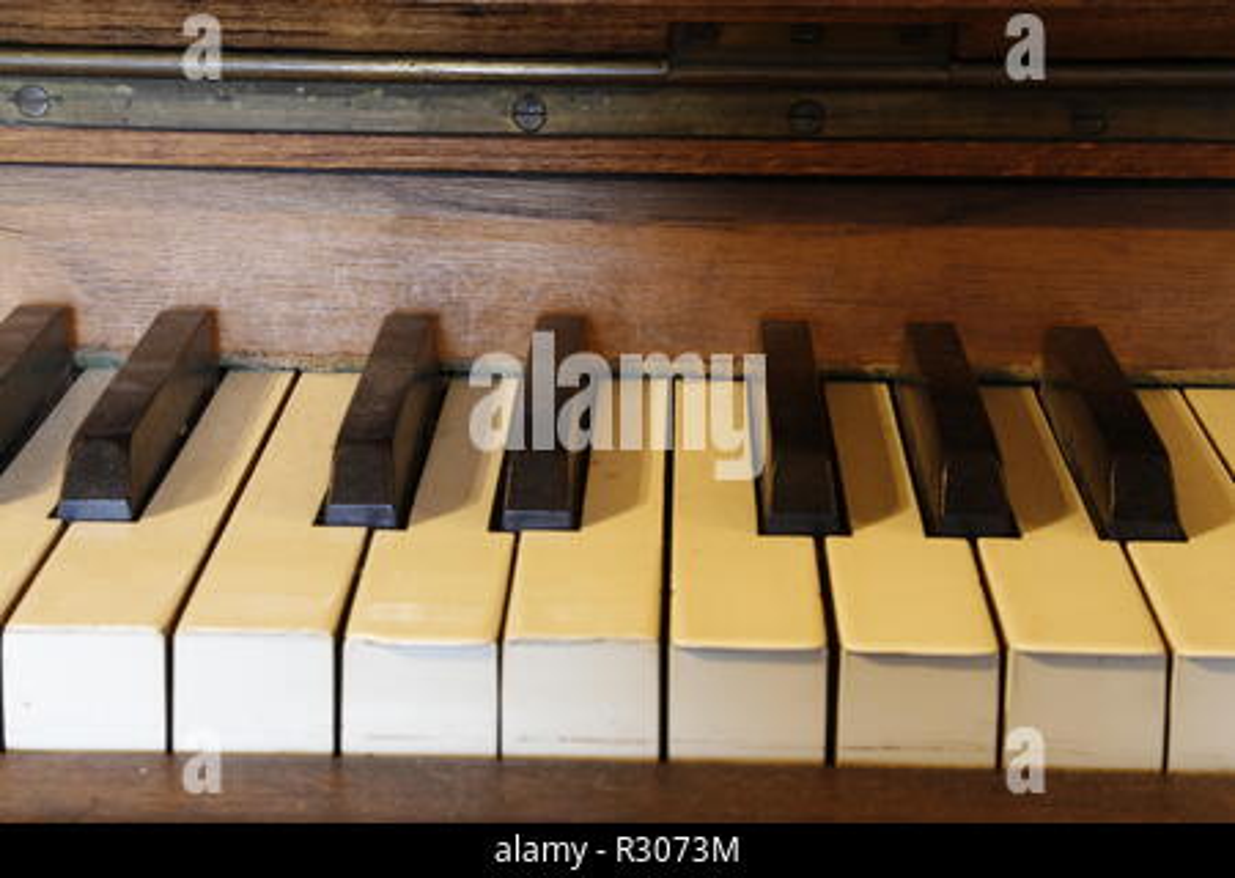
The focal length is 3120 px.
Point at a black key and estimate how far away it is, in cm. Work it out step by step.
Position in the image: (1107, 437)
Edge pixels: (1057, 327), (1154, 539)
Size in pixels = √((1154 - 1057)² + (539 - 327)²) = 233 px
True size ≈ 4.0 cm
Depth = focal length · true size / size in pixels = 3120 · 4.0 / 233 = 53.6 cm
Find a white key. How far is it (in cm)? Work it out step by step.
Position in the image: (739, 618)
Edge pixels: (701, 385), (764, 758)
Size in pixels = √((764 - 701)² + (758 - 385)²) = 378 px
True size ≈ 6.0 cm
Depth = focal length · true size / size in pixels = 3120 · 6.0 / 378 = 49.5 cm
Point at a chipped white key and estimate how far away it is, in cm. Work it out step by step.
Position in the image: (1068, 613)
Edge pixels: (1008, 388), (1110, 766)
Size in pixels = √((1110 - 1008)² + (766 - 388)²) = 392 px
True size ≈ 6.2 cm
Depth = focal length · true size / size in pixels = 3120 · 6.2 / 392 = 49.3 cm
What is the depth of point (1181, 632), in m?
0.49
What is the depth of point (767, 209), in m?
0.58
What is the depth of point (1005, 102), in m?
0.56
